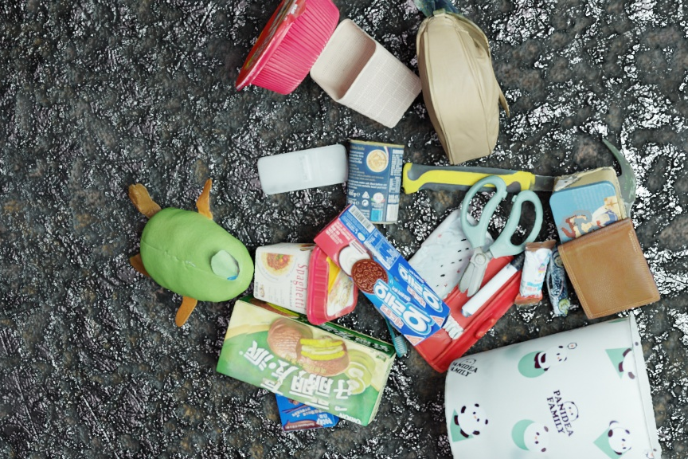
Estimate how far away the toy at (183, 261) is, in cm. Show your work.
Edges: (130, 185), (194, 308)
True size ≈ 20.1 cm
Size in the image = √((194 − 130)² + (308 − 185)²) = 139 px
Focal length ≈ 730 px
Depth = focal length × true size / size in the image = 730 × 20.1 / 139 = 105.6 cm
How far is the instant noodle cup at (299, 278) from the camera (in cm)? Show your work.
Edges: (255, 258), (356, 303)
True size ≈ 16.0 cm
Size in the image = √((356 − 255)² + (303 − 258)²) = 111 px
Depth = focal length × true size / size in the image = 730 × 16.0 / 111 = 105.2 cm
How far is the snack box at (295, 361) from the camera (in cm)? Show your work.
Edges: (226, 330), (385, 387)
True size ≈ 24.5 cm
Size in the image = √((385 − 226)² + (387 − 330)²) = 169 px
Depth = focal length × true size / size in the image = 730 × 24.5 / 169 = 105.8 cm
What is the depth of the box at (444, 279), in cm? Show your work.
Edges: (513, 255), (421, 356)
True size ≈ 19.8 cm
Size in the image = √((513 − 421)² + (356 − 255)²) = 137 px
Depth = focal length × true size / size in the image = 730 × 19.8 / 137 = 105.5 cm
